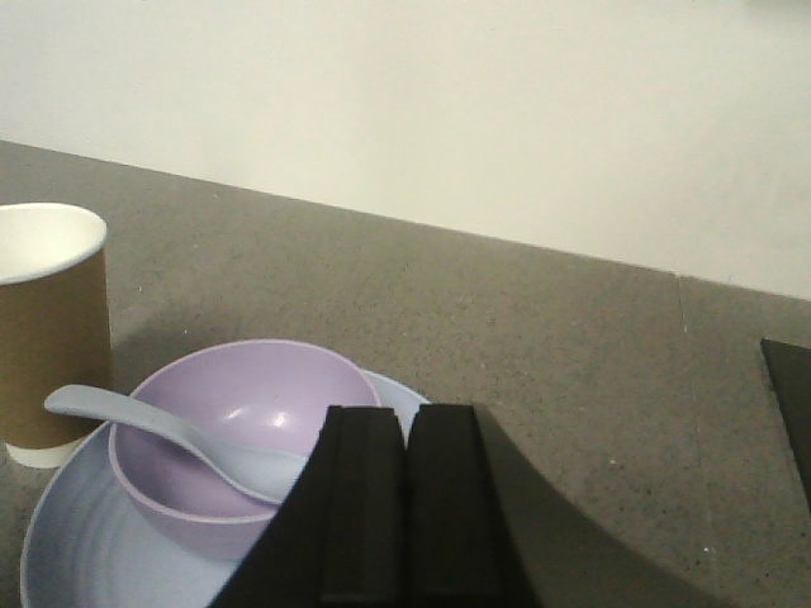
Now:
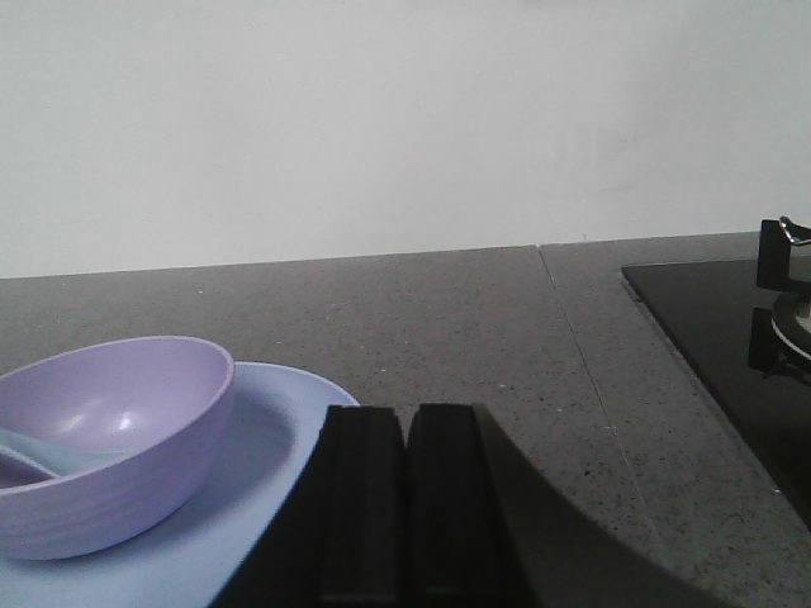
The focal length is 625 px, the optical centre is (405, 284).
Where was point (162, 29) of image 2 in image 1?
out of view
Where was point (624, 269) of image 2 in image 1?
[763, 341]
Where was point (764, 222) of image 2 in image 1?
out of view
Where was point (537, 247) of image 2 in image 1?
[676, 277]
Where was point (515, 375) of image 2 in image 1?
[626, 452]
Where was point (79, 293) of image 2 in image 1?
[229, 212]
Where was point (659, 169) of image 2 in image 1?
out of view
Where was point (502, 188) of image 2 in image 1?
[658, 209]
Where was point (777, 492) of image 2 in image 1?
out of view
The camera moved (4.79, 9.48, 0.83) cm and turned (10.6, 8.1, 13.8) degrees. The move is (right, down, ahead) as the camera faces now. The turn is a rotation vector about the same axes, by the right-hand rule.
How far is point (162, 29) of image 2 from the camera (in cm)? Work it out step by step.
Same point in image 1: out of view, so can't triangulate
Depth by eye ≈ 61.6 cm
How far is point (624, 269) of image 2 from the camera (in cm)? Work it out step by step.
Same point in image 1: (763, 341)
Lens distortion: small
With the camera's turn undone = (763, 341) rotated by (-10.6, -8.1, -13.8) degrees = (677, 378)
Shift in y = 378 − 269 = 109 px
Pixels from centre = 378 − 284 = 94 px
Depth = (focal length × move down − pixels from centre × move ahead) ÷ shift = (625 × 9.48 − 94 × 0.83) ÷ 109 = (5925 − 78.02) ÷ 109 = 5846.98 ÷ 109 = 53.6 cm
